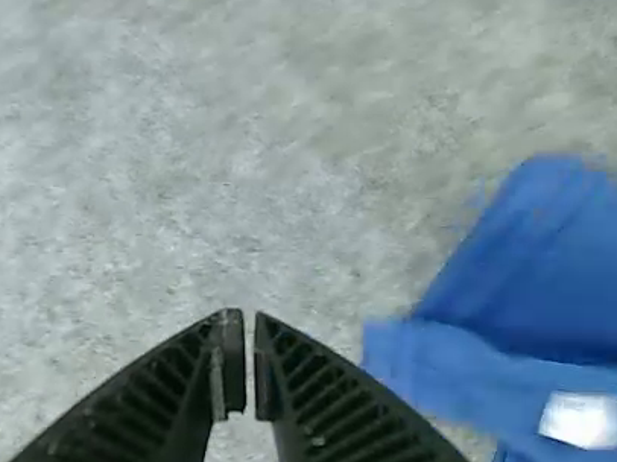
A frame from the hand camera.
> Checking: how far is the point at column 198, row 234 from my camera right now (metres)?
0.231 metres
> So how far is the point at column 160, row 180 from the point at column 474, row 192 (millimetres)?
104 millimetres
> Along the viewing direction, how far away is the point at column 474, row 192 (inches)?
9.0 inches
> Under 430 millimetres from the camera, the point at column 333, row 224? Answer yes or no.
yes
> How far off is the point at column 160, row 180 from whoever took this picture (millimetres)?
228 millimetres
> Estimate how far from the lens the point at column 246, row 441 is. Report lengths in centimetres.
24.4 centimetres
